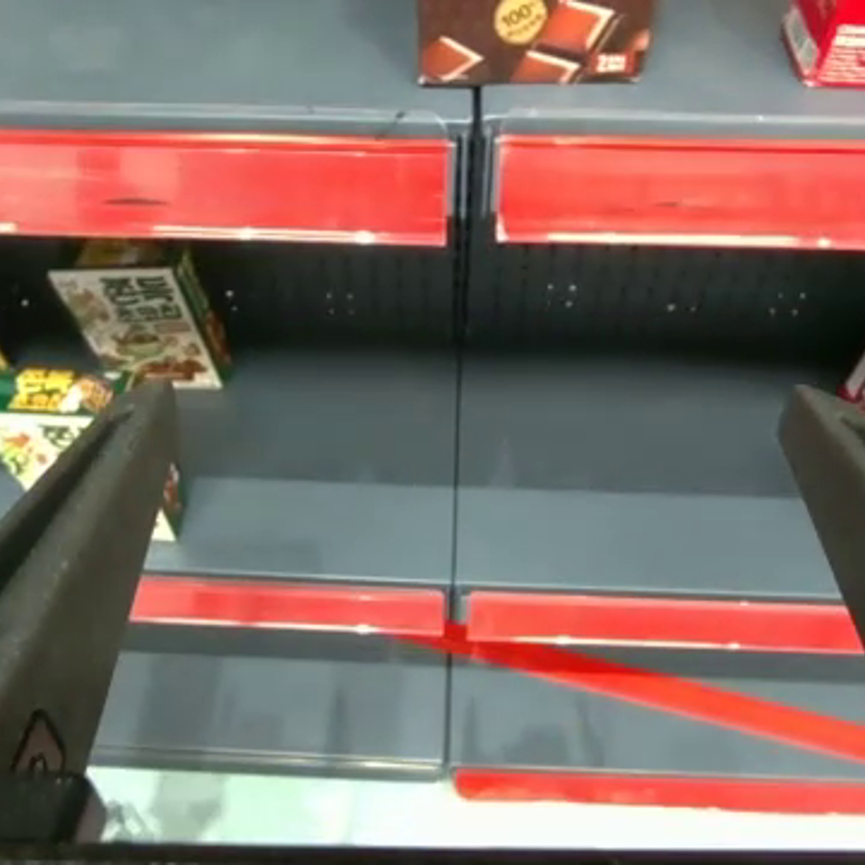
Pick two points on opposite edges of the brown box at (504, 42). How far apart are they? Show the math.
True span ≈ 9.1 cm
Endpoints: (419, 42), (647, 42)
Apparent span = 647 - 419 = 228 px
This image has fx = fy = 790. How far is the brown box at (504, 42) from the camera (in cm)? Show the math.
Distance from the camera = focal length · true span / apparent span = 790 · 9.1 / 228 = 31.5 cm
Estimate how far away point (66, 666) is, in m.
0.09
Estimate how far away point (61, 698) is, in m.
0.09
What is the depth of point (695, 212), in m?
0.32
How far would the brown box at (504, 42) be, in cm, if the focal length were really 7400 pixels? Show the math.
Distance from the camera = focal length · true span / apparent span = 7400 · 9.1 / 228 = 295.4 cm
